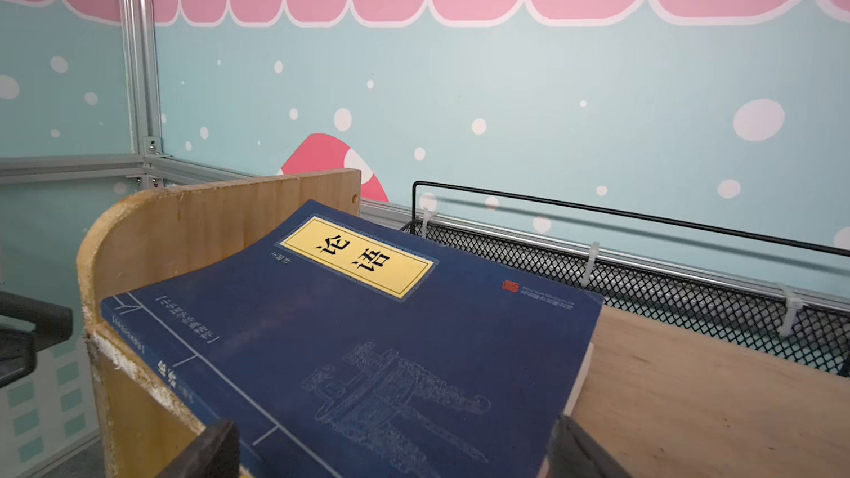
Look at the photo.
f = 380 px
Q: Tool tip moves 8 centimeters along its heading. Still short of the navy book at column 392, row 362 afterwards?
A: No.
